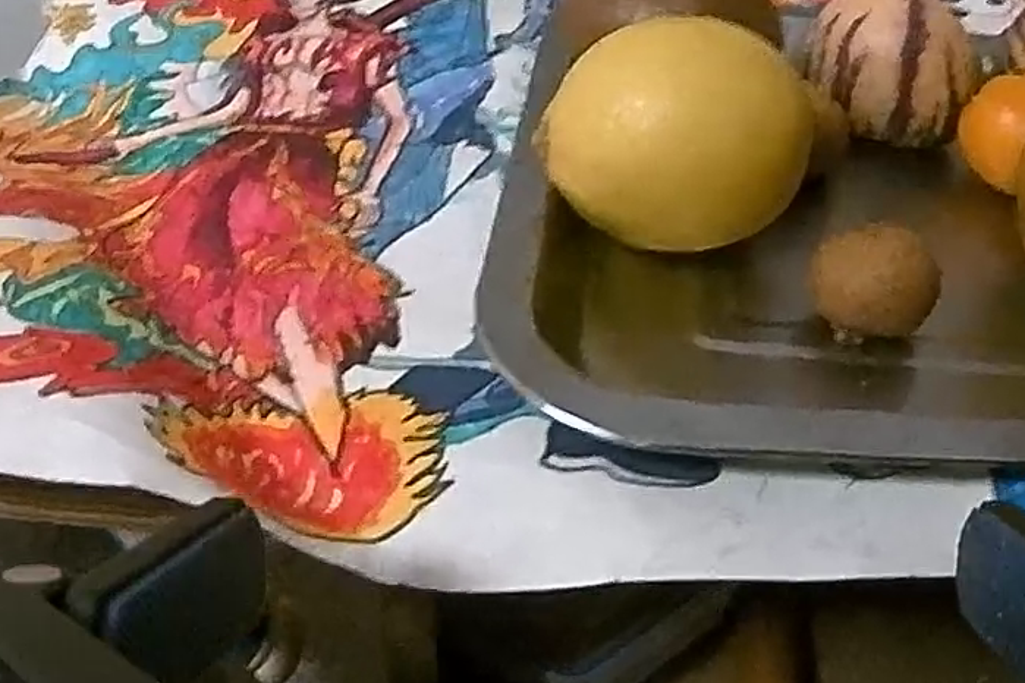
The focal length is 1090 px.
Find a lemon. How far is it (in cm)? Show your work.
Position in the image: (678, 132)
Endpoints: (572, 65), (789, 201)
Size in pixels = sqrt((789 - 572)**2 + (201 - 65)**2) = 256 px
Physical size ~ 5.9 cm
Distance = focal length * physical size / size in pixels = 1090 * 5.9 / 256 = 25.1 cm
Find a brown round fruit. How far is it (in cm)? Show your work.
Position in the image: (874, 277)
Endpoints: (810, 283), (939, 279)
Size in pixels = sqrt((939 - 810)**2 + (283 - 279)**2) = 129 px
Physical size ~ 3.0 cm
Distance = focal length * physical size / size in pixels = 1090 * 3.0 / 129 = 25.3 cm
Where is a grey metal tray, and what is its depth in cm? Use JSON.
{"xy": [645, 351], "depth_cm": 23.7}
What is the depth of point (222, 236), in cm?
25.8
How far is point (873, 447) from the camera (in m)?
0.20
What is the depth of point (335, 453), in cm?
20.7
